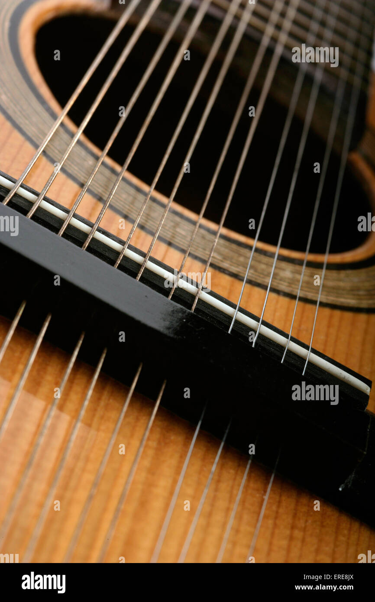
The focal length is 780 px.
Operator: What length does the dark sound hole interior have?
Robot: 9.8 cm.
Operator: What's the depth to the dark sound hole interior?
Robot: 20.3 cm.
